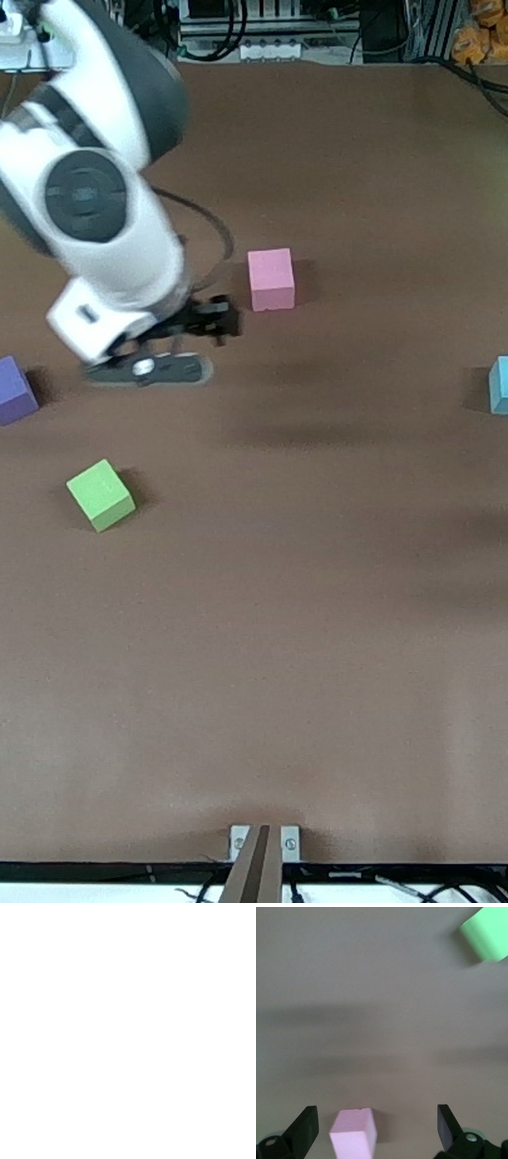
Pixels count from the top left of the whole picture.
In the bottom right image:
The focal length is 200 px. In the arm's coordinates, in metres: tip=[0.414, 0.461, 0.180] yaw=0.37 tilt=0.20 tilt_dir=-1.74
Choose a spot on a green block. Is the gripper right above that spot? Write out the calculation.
Green block: pixel (503, 930)
Going straight down, the gripper lands at: (395, 1039)
Offset right in the image: about 0.125 m
Offset up in the image: about 0.149 m
Image right, in the arm's axes = (cos(yaw), sin(yaw)) = (cos(0.37), sin(0.37)) = (0.932, 0.362)
Image up, in the arm's axes = (-sin(yaw), cos(yaw)) = (-0.362, 0.932)
Move = offset right * image right + offset up * image up = 0.125 * (0.932, 0.362) + 0.149 * (-0.362, 0.932) = (0.063, 0.184) m
Target = tip + move = (0.414, 0.461) + (0.063, 0.184) = (0.477, 0.645) m
Distance to move = sqrt(0.063^2 + 0.184^2) = 0.194 m
Lined up (within 0.02 m)? 0.194 >= 0.02, so no
